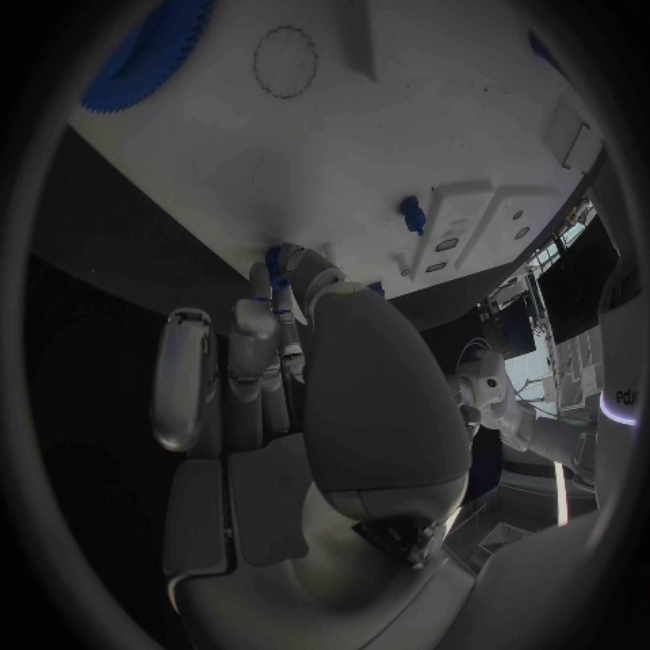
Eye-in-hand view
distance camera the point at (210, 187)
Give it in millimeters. Looking through the camera, the point at (210, 187) is about 74 millimeters away.
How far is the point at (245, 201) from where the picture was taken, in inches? The distance between the lens and the point at (245, 201) is 3.4 inches.
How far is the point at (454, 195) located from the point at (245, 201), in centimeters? The Euclidean distance from the point at (454, 195) to the point at (245, 201) measures 13.5 centimeters.
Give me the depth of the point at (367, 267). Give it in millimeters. In camera coordinates, the point at (367, 267) has a depth of 174 millimeters.
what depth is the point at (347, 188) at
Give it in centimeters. The camera is separated from the point at (347, 188) by 9.4 centimeters.
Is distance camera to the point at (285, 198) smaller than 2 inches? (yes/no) no
